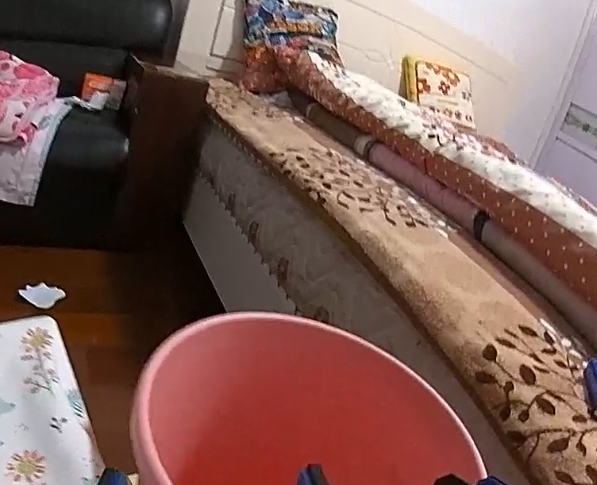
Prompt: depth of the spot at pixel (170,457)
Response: approximately 0.287 m

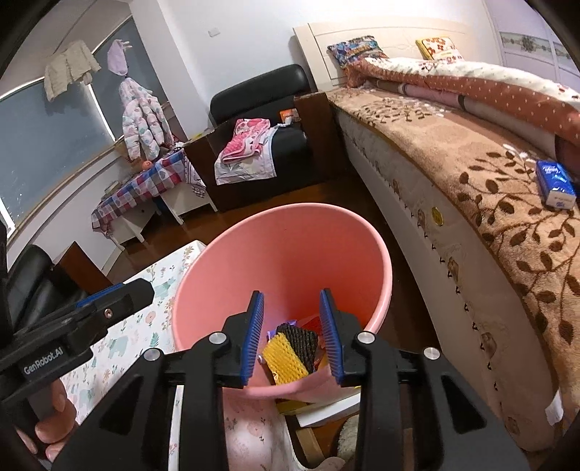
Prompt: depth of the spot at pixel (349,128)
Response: approximately 0.931 m

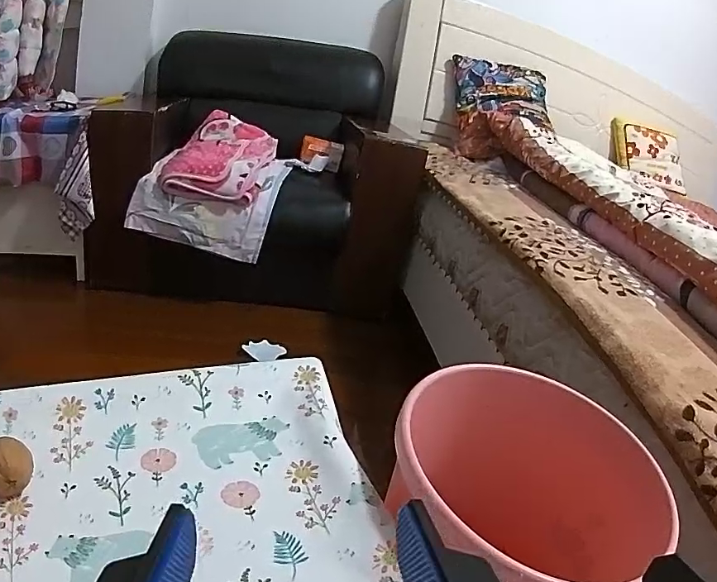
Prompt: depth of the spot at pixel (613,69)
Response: approximately 1.881 m

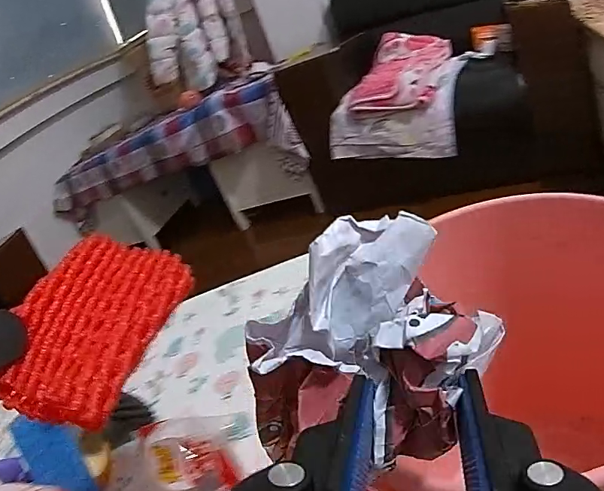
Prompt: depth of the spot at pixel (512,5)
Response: approximately 1.012 m

